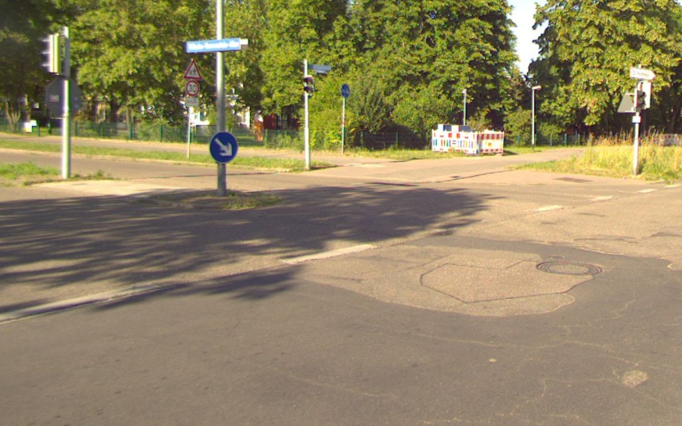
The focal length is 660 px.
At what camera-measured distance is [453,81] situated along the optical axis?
1552 inches

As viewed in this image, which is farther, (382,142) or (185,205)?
(382,142)

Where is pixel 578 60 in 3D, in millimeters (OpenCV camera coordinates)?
(19369, -11869, 50758)

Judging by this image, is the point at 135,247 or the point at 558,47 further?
the point at 558,47

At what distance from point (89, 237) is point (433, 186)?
26.4 ft

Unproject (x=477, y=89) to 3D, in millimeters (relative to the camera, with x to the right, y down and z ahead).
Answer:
(9230, -7999, 43073)

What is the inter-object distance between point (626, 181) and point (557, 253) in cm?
1186

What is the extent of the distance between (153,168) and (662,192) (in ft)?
42.6

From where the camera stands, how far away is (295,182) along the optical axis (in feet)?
49.3

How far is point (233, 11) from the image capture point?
56713 millimetres

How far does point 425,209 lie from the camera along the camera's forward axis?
10.8 m

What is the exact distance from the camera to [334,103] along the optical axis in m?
28.9

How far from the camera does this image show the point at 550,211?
10869 millimetres

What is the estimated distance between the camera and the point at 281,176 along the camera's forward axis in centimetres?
1657

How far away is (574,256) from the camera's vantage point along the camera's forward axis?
7045 millimetres

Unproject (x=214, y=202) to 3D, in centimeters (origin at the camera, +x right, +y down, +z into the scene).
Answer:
(-215, -20, 1188)

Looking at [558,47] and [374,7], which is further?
[558,47]

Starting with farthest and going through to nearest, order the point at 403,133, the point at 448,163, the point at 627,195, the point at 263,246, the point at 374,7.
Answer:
the point at 374,7, the point at 403,133, the point at 448,163, the point at 627,195, the point at 263,246

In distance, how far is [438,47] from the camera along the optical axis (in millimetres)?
42552

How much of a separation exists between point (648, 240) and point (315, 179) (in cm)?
908

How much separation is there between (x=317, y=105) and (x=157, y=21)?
13233 millimetres

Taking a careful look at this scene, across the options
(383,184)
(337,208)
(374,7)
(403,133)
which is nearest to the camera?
(337,208)

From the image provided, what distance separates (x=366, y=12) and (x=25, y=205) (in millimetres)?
33388
